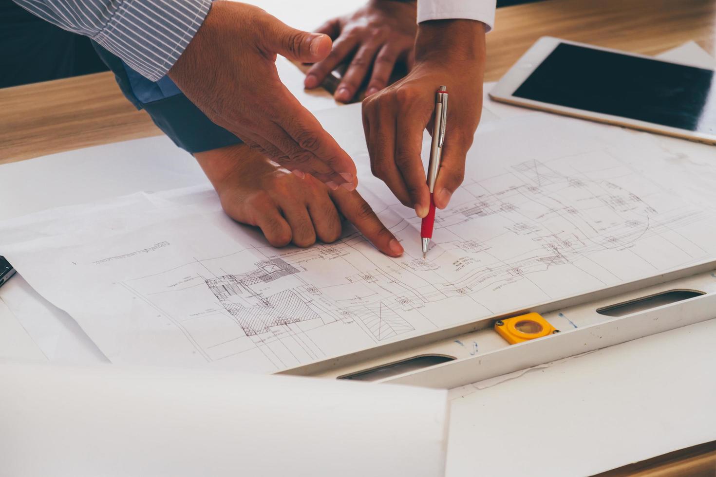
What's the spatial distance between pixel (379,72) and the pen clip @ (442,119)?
23.5 cm
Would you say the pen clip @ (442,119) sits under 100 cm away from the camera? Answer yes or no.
yes
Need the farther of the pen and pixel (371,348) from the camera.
the pen
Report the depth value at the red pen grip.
67.2 cm
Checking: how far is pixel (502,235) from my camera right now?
67.7 cm
